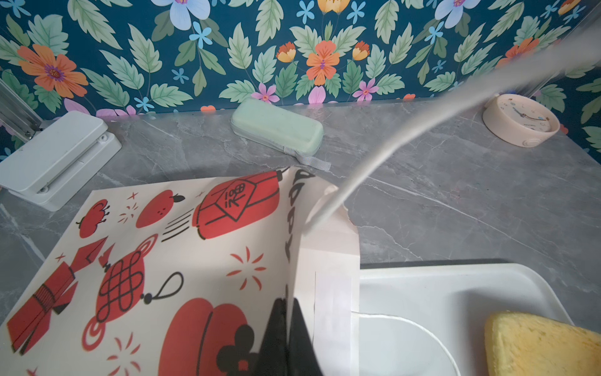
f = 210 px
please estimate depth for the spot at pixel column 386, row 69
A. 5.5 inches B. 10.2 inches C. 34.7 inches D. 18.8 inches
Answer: D
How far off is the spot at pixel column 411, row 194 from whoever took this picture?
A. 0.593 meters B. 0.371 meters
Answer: B
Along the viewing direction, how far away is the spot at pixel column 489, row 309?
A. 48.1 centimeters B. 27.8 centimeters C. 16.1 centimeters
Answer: B
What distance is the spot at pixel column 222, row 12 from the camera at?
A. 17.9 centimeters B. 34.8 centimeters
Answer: B
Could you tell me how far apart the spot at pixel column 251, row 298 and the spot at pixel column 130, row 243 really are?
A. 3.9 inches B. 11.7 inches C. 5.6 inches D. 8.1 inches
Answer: C
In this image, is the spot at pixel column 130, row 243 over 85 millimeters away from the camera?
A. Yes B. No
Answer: A
